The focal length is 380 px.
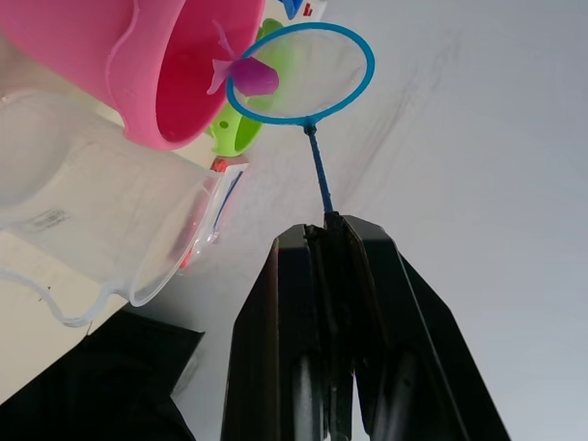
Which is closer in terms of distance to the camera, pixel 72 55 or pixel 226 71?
pixel 72 55

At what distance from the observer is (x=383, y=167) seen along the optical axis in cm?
81.2

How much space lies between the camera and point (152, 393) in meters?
0.800

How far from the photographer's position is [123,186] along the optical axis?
206mm

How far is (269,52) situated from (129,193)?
0.348ft

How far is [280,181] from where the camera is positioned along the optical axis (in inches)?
32.97

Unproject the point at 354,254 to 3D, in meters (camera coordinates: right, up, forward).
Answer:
(0.011, -0.006, 0.073)

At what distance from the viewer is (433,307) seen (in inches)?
2.57

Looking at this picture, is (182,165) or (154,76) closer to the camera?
(154,76)

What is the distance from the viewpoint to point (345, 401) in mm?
70

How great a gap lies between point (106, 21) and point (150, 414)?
82.6 centimetres

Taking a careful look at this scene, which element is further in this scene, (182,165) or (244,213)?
(244,213)

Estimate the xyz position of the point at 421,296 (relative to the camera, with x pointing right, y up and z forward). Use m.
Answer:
(0.022, -0.013, 0.067)

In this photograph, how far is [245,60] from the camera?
0.647 feet

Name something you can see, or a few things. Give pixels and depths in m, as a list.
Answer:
- pink fish (250, 74): 0.197 m

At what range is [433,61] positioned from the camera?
745 millimetres

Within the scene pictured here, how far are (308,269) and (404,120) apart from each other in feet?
2.553

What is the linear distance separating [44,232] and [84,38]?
0.126 metres
